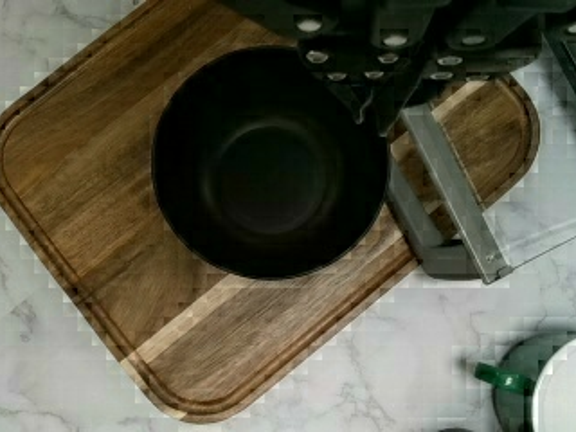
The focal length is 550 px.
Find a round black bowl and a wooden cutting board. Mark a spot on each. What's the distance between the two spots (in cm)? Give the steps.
Round black bowl: at (269, 162), depth ≈ 44.9 cm
Wooden cutting board: at (81, 180), depth ≈ 45.5 cm
Difference across the image ≈ 15.4 cm
Depth difference = 45.5 - 44.9 = 0.6 cm
Straight-line distance = √(difference across the image² + depth difference²) = √(15.4² + 0.6²) = 15.4 cm
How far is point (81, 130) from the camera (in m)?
0.46
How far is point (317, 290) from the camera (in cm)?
43.9
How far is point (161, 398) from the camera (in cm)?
43.0
